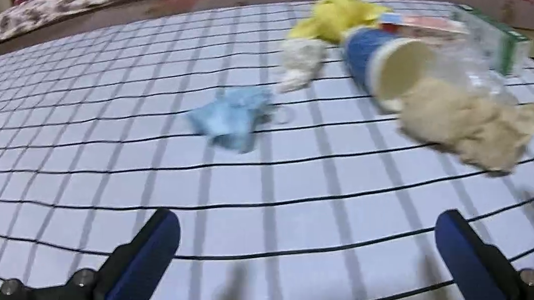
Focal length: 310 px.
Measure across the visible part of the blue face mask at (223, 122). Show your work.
True span ≈ 5.5 cm
Edge pixels: (212, 143), (244, 86)
Apparent span = sqrt((244 - 212)^2 + (143 - 86)^2) = 65 px
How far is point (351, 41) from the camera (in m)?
0.292
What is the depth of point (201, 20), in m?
0.484
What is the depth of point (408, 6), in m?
0.524
